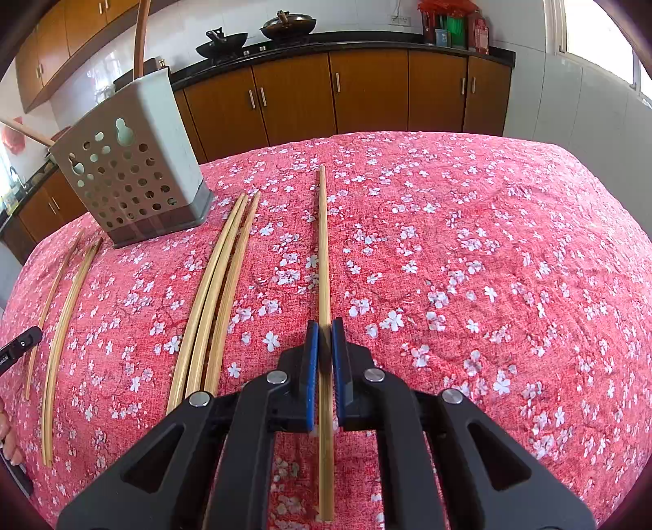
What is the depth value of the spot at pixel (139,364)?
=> About 12.1 centimetres.
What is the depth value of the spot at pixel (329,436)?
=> About 9.4 centimetres.
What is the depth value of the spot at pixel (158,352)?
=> About 12.7 centimetres.
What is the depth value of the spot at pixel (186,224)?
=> About 20.5 centimetres.
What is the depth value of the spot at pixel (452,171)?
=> About 22.5 centimetres.
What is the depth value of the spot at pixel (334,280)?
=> About 15.1 centimetres.
